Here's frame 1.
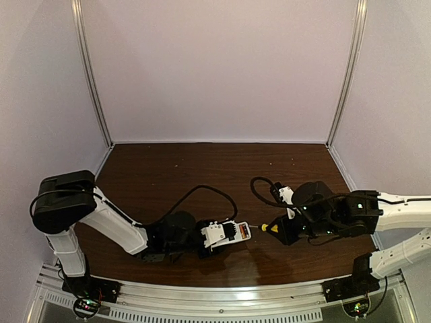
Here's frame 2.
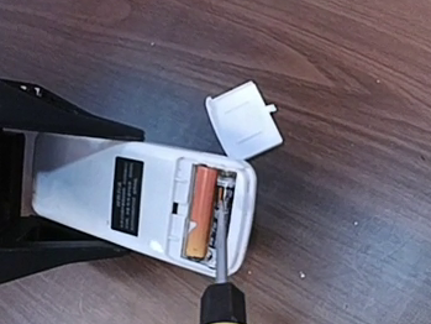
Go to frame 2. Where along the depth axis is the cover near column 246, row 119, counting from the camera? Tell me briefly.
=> It's about 0.265 m away.
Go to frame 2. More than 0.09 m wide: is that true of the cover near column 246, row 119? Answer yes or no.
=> No
